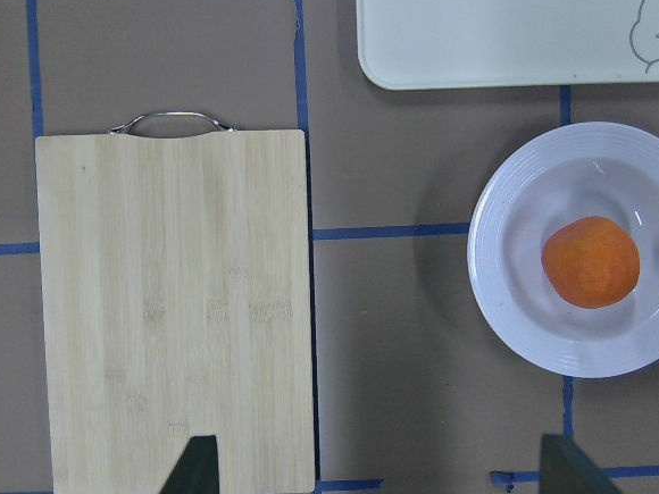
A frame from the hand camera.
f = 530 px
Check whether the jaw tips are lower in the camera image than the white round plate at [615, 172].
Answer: yes
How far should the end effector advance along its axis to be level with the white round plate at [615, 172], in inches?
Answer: about 12 in
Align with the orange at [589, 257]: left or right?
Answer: right
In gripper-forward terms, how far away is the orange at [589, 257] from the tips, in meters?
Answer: about 0.27 m
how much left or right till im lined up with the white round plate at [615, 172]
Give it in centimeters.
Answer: right by 24 cm
